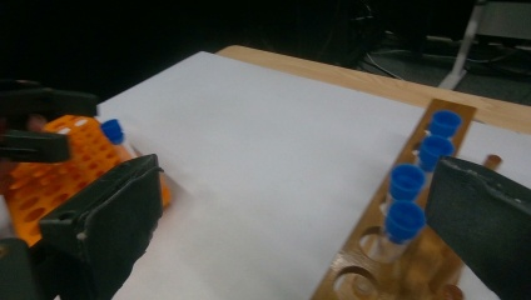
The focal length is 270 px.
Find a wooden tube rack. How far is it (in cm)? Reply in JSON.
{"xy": [421, 276], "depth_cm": 20.3}
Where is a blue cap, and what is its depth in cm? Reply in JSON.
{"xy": [406, 219], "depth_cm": 12.5}
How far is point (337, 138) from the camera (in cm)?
35.5
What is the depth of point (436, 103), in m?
0.244
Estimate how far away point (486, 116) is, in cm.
37.3
